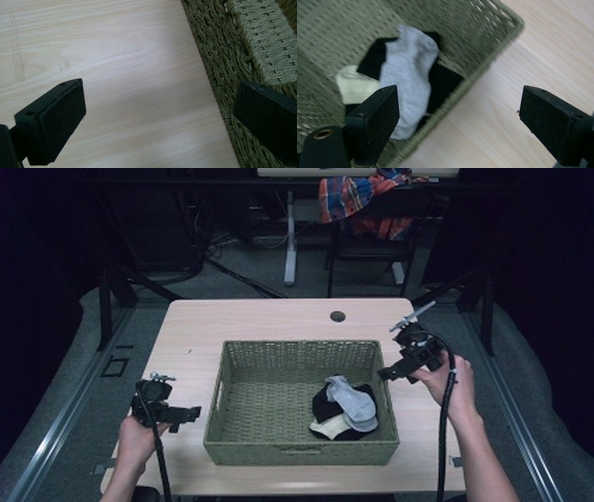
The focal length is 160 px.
Operator: Are the camera and the grey sock @ (409, 69) separated by more than 10 centimeters? True or false?
Robot: true
Operator: Are the camera and the surface at (498, 34) separated by more than 8 centimeters? True or false?
Robot: true
Operator: Are the camera and the surface at (491, 56) separated by more than 10 centimeters? True or false?
Robot: true
Operator: Are the camera and the surface at (312, 58) separated by more than 12 centimeters? True or false?
Robot: true
